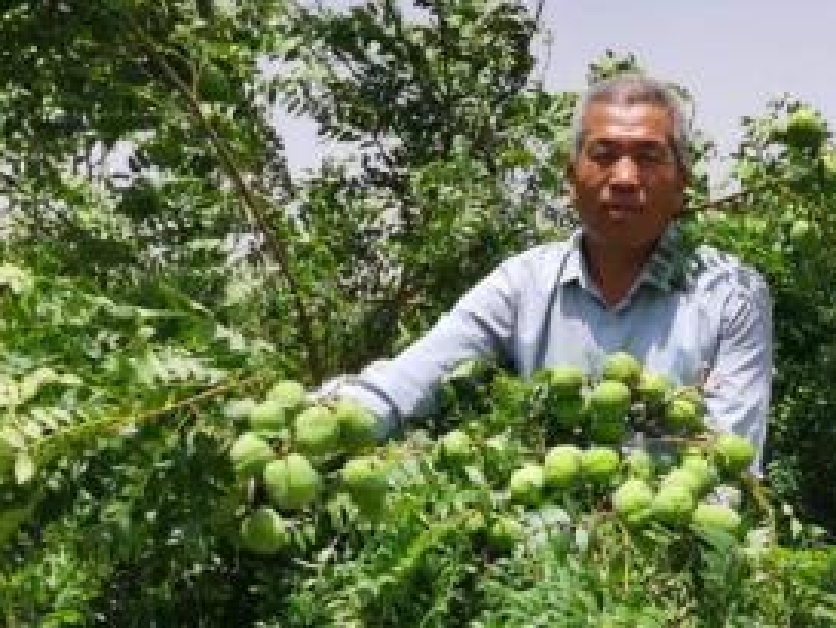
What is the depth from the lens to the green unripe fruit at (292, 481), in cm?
202.1
